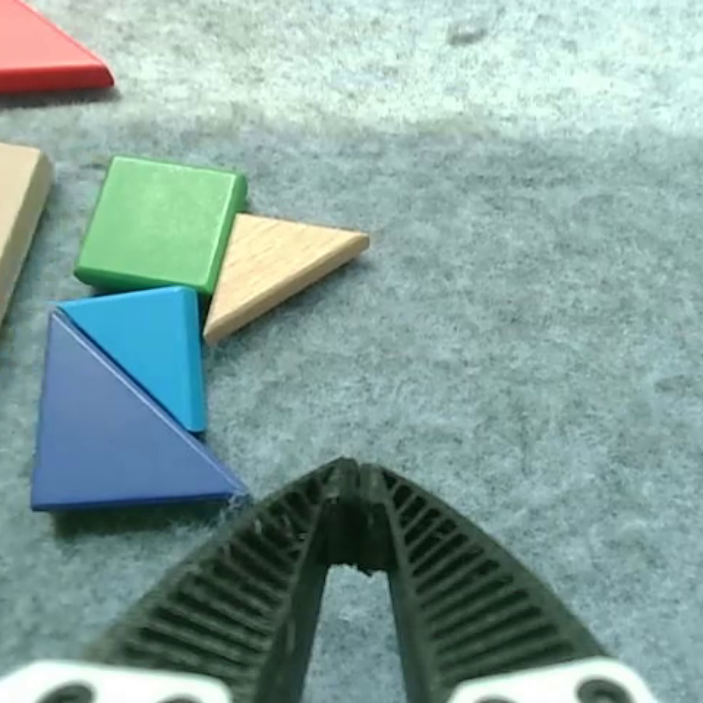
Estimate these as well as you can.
Q: The arm nudges the dark blue triangle at pixel (109,447) directly toward the plain wood triangle at pixel (274,257). In which image direction does the dark blue triangle at pixel (109,447) move, left or right?
A: right
Q: A tool is carried from the light blue triangle at pixel (147,330) straight over to the plain wood triangle at pixel (274,257). Does it head right or left in the picture?
A: right
Q: Sorting the image centre and the dark blue triangle at pixel (109,447) by x ascending, which comes first, the centre or the object?
A: the object
Q: Does the light blue triangle at pixel (147,330) come before or after the image centre in a right-to-left scan?
A: after
